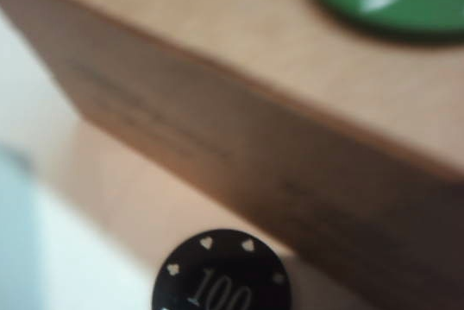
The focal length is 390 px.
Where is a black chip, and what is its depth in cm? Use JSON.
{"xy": [221, 301], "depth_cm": 10.4}
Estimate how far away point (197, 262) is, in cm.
11.1
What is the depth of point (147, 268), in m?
0.115
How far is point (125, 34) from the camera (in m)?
0.067
